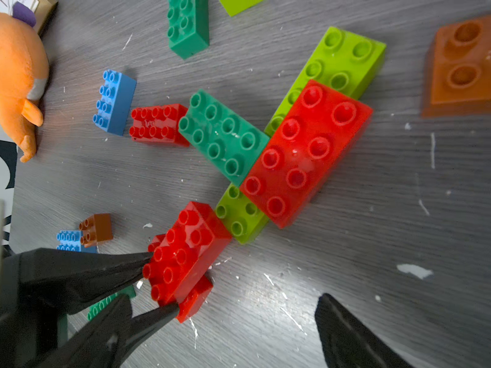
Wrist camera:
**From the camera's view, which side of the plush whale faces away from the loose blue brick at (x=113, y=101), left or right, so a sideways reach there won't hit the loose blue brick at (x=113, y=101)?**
Left

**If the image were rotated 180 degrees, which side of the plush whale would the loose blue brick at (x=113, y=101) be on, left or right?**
Left

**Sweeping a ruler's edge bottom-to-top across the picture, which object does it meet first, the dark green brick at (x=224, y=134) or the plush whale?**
The dark green brick

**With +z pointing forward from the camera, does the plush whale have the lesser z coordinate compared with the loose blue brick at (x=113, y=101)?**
No

